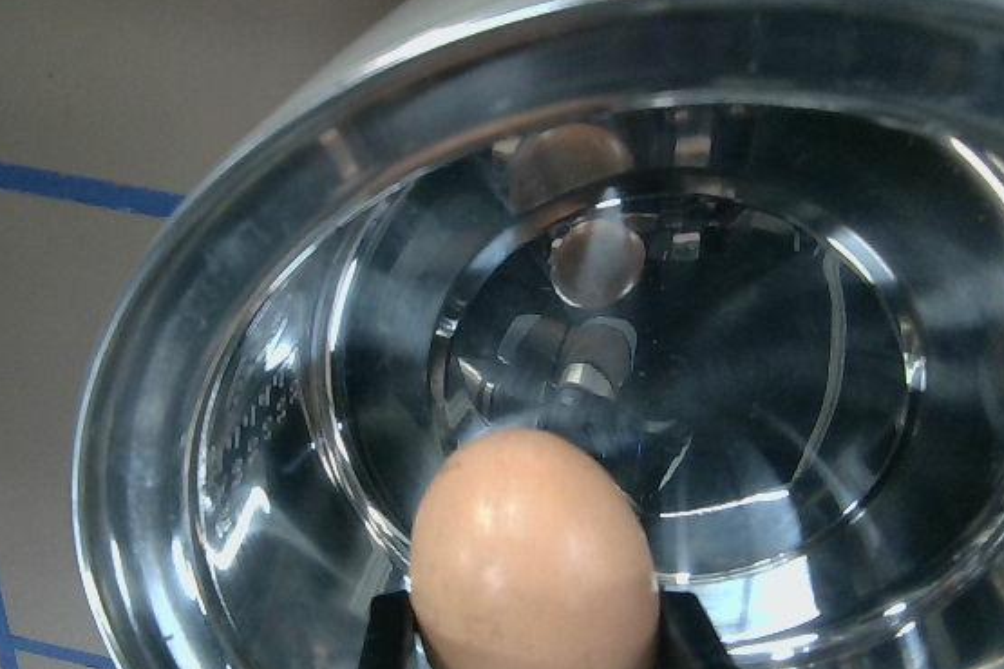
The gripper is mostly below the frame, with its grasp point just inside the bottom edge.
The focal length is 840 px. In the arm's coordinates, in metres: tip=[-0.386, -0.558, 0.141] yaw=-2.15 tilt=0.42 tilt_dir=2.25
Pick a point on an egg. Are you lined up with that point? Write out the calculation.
Egg: at (532, 574)
Where the gripper would land: (532, 641)
Offset right in the image ≈ 0.000 m
Offset up in the image ≈ 0.026 m
Image right, in the arm's axes = (cos(yaw), sin(yaw)) = (cos(-2.15), sin(-2.15)) = (-0.547, -0.837)
Image up, in the arm's axes = (-sin(yaw), cos(yaw)) = (0.837, -0.547)
Move = offset right * image right + offset up * image up = 0.000 * (-0.547, -0.837) + 0.026 * (0.837, -0.547) = (0.022, -0.014) m
Target = tip + move = (-0.386, -0.558) + (0.022, -0.014) = (-0.364, -0.572) m
Distance to move = sqrt(0.022^2 + (-0.014)^2) = 0.026 m
Lined up (within 0.02 m)? 0.026 >= 0.02, so no
